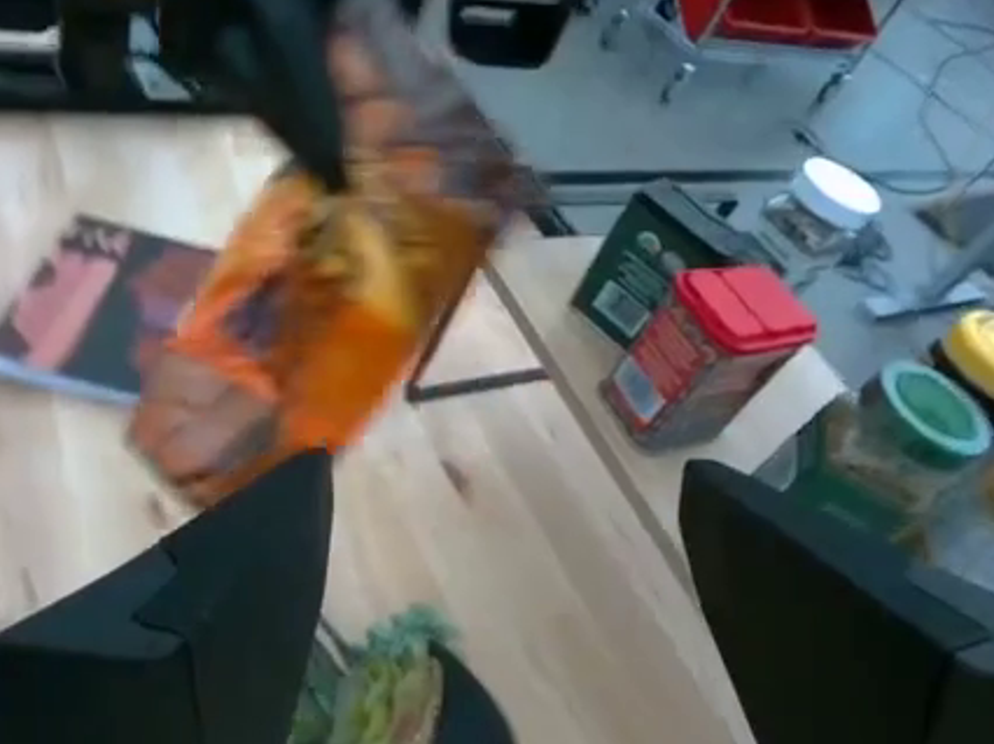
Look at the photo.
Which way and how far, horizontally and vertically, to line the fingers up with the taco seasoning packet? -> 3.2 cm left, then 1.8 cm up
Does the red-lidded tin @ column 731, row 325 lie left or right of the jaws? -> right
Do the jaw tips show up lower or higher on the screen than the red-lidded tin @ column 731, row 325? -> lower
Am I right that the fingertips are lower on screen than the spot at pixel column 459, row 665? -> no
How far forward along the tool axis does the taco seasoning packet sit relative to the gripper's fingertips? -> around 5.7 cm
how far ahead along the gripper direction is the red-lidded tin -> around 20.7 cm
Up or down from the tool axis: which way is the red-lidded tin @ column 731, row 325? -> down
